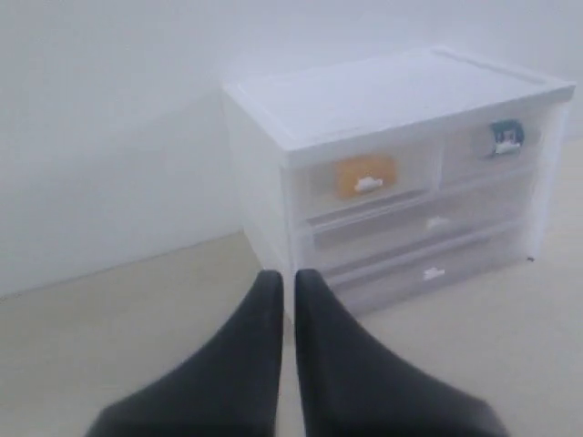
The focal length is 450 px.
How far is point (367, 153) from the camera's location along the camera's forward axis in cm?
45.1

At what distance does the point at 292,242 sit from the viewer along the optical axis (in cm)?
46.9

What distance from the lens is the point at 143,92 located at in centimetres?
56.7

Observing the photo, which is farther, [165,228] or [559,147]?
[165,228]

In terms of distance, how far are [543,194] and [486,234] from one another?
0.083 m

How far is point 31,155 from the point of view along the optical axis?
0.559 meters

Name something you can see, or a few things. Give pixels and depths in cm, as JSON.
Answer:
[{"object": "cabinet", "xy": [401, 91], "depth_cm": 51.6}]

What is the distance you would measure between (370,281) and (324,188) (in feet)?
0.486

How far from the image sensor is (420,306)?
1.799 ft

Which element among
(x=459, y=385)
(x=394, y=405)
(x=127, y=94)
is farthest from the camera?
(x=127, y=94)

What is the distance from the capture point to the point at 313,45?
61.2 cm

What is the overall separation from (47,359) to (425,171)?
48.6 centimetres

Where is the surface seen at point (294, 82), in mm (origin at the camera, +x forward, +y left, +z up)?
(586, -6, 151)

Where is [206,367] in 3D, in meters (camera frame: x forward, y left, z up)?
(0.075, 0.014, -0.028)

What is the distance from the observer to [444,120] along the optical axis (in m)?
0.446

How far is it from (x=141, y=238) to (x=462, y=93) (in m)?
0.476

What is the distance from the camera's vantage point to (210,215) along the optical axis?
0.687 metres

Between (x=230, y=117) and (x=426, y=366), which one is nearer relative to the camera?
(x=426, y=366)
